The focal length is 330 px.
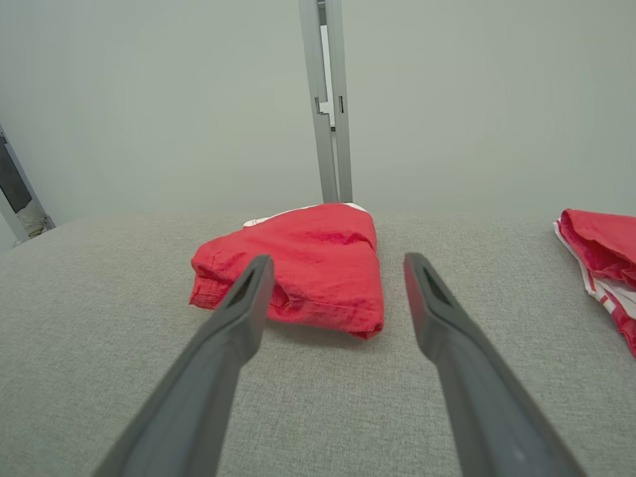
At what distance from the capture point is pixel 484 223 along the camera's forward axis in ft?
1.37

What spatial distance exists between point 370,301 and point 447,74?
1.927ft

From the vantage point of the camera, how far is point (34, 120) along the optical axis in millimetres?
961

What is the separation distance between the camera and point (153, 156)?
0.92 m

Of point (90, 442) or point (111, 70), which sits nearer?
point (90, 442)

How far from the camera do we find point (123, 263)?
0.42 metres

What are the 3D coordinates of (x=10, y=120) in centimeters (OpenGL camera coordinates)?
(-94.7, 36.4, -98.4)

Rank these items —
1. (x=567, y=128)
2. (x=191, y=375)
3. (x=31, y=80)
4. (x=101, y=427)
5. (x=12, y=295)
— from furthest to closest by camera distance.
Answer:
(x=31, y=80) > (x=567, y=128) > (x=12, y=295) > (x=101, y=427) > (x=191, y=375)

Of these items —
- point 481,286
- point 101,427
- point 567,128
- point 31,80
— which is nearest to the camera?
point 101,427

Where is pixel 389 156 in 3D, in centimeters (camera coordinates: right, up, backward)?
(16.5, 19.1, -75.3)

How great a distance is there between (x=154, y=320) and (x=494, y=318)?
12.15 inches

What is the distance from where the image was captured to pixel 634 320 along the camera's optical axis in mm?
234

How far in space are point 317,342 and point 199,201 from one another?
31.28 inches

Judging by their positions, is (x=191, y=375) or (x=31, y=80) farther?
(x=31, y=80)

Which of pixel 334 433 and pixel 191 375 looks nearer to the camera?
pixel 191 375

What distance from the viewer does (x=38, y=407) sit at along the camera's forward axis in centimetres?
25.4

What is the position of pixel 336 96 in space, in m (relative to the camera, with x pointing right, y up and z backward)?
(0.042, 0.314, -0.720)

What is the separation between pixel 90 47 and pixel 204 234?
70.5 centimetres

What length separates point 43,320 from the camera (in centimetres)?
34.1

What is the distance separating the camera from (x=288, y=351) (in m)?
0.26

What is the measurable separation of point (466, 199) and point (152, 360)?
2.330 ft

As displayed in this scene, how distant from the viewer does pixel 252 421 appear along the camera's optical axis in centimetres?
22.0

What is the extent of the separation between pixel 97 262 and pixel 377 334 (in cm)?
38.4
